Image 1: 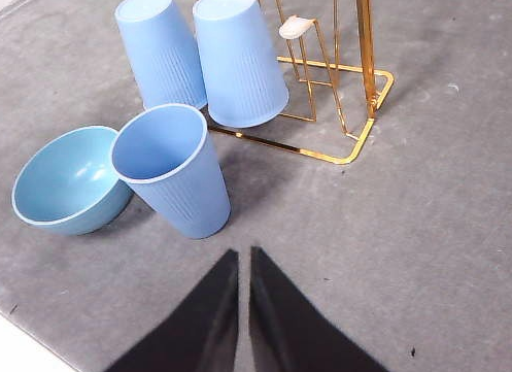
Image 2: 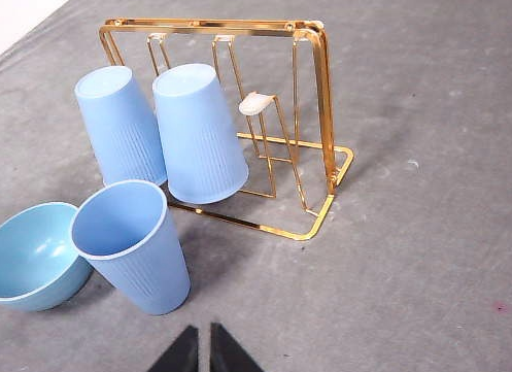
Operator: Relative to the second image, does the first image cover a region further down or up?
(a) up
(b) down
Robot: (b) down
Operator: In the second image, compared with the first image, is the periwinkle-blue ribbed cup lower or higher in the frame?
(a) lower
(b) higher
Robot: (a) lower
